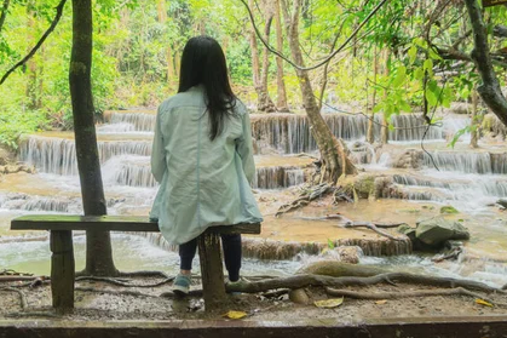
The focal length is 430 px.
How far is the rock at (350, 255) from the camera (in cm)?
616.0
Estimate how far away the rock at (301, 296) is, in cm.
282.5
